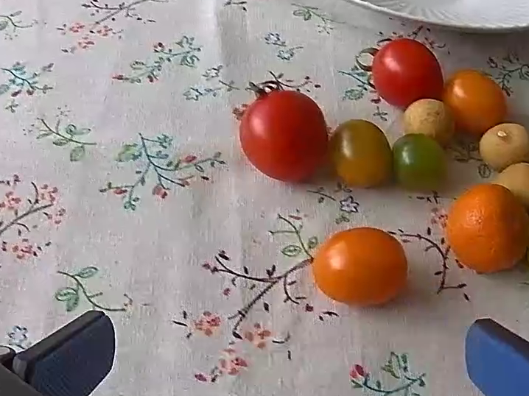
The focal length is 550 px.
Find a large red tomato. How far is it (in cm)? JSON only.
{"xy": [283, 134], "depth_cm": 22.6}
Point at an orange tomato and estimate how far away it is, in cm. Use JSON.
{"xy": [360, 266], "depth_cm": 19.5}
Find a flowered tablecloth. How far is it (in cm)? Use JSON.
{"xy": [71, 132], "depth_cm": 25.5}
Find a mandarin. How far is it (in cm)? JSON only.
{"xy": [488, 228], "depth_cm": 20.3}
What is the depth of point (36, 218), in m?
0.224
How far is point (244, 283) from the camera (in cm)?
21.3
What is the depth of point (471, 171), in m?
0.255
